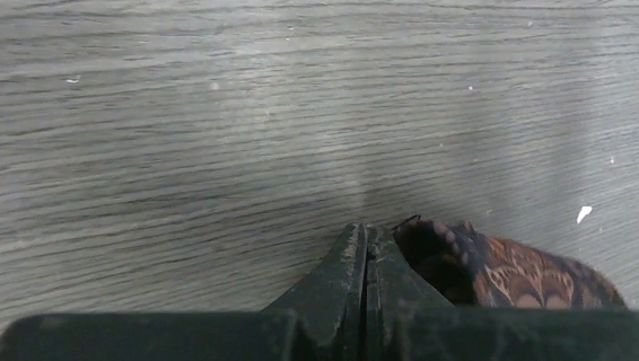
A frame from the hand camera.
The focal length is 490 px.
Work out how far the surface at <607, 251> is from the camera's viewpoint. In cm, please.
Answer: about 22.6 centimetres
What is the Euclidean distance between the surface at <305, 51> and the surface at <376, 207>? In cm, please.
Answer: about 5.3 centimetres
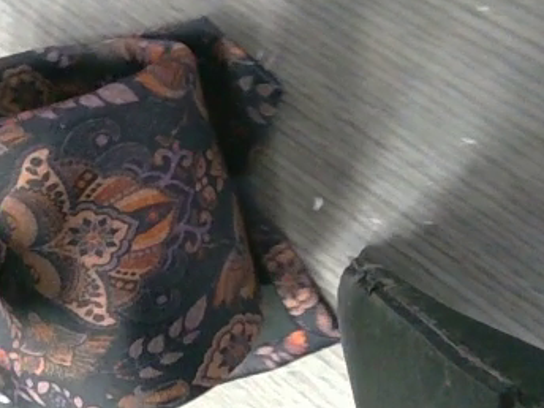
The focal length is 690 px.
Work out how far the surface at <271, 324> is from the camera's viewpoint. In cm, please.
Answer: about 16.7 centimetres
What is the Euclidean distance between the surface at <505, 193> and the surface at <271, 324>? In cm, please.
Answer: about 6.4 centimetres
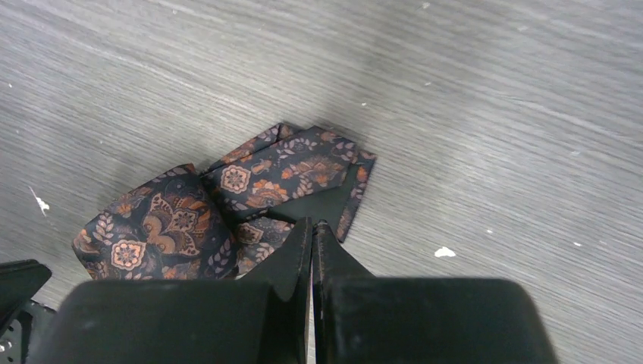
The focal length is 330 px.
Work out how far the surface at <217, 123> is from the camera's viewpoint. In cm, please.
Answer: about 19.0 centimetres
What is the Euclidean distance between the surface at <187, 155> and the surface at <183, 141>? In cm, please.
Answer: about 0.9 centimetres
